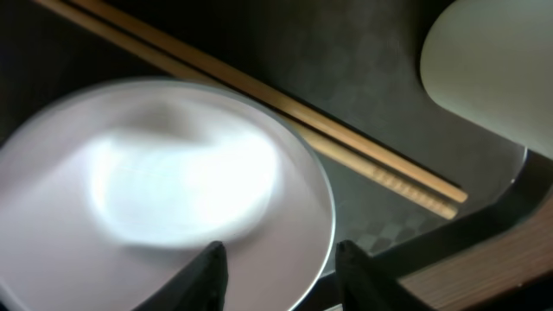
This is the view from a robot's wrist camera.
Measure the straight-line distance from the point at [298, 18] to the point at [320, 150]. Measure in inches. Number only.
2.6
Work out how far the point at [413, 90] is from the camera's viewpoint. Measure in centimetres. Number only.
15.0
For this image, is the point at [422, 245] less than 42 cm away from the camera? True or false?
true
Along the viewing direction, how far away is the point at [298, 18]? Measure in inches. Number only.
5.0
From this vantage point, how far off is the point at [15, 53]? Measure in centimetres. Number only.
11.0
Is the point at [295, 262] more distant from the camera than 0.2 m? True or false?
false
